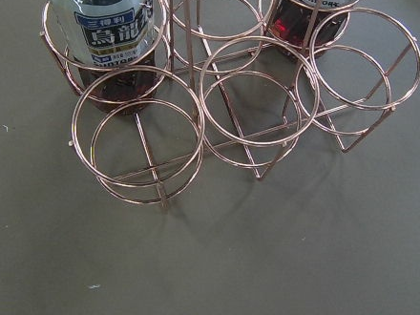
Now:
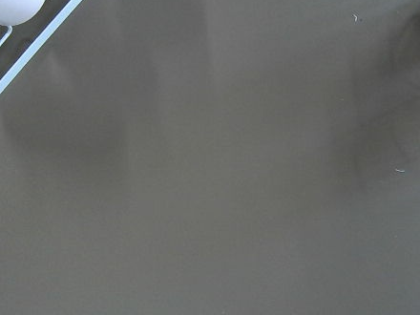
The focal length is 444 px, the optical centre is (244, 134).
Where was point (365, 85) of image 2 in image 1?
[32, 199]
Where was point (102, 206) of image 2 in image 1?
out of view
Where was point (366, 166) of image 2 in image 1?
[51, 296]
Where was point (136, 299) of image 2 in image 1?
out of view
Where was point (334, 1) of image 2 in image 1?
out of view
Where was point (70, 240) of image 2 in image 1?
out of view
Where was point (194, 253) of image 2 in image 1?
out of view
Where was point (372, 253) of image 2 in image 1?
out of view
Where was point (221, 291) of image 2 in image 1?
out of view
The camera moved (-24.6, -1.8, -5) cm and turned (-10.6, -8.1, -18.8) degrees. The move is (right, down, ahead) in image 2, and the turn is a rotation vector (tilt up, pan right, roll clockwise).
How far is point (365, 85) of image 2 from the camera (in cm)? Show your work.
Match in image 1: (32, 199)
Lens distortion: small
Without the rotation = (32, 199) rotated by (10.6, 8.1, 18.8) degrees = (107, 58)
Shift in x = 107 - 365 = -258 px
Pixels from centre = 107 - 244 = -137 px
Depth = (focal length * move right - pixels from centre * move ahead) / shift = (444 * (-24.6) - (-137) * (-5)) / (-258) = (-10922.4 - 685) / (-258) = -11607.4 / (-258) = 45.0 cm
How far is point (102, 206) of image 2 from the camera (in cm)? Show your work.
Match in image 1: out of view, so can't triangulate
Depth by eye ≈ 42.1 cm
